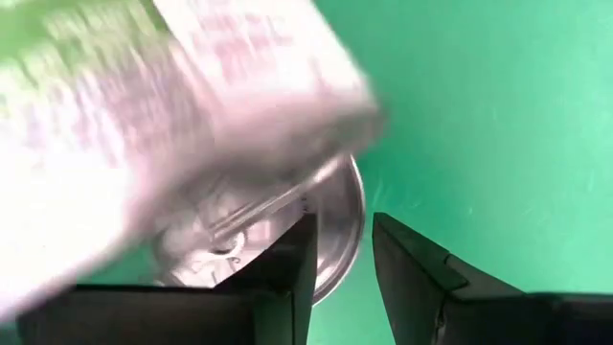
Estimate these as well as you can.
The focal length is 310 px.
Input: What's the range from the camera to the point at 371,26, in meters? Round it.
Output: About 0.13 meters.
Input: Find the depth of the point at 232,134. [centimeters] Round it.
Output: About 13 centimeters.
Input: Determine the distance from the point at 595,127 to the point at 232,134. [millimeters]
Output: About 155 millimeters.
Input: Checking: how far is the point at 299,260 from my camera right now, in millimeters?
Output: About 73 millimeters.
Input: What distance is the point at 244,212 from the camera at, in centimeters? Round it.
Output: About 13 centimeters.
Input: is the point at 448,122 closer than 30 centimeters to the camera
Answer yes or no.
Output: Yes.
